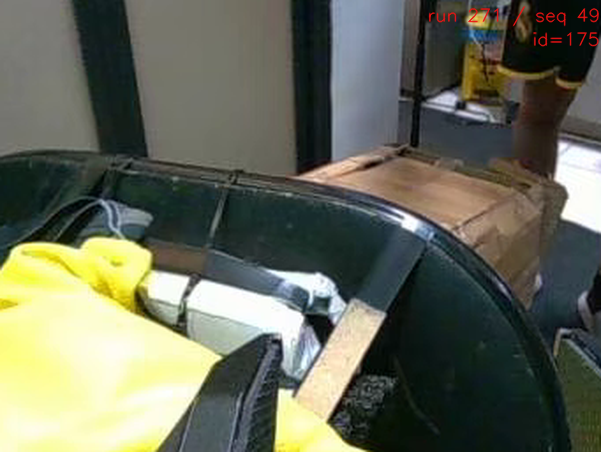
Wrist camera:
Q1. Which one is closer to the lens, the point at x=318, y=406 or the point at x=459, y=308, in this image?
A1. point at x=318, y=406

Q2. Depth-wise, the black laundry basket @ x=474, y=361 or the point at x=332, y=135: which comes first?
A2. black laundry basket @ x=474, y=361

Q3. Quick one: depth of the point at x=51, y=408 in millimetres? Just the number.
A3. 226

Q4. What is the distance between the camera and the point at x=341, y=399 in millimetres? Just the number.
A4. 283

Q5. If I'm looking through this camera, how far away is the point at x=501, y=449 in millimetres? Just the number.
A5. 317

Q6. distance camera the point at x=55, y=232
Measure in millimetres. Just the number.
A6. 349

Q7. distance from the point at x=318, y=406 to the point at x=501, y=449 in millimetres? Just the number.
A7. 98

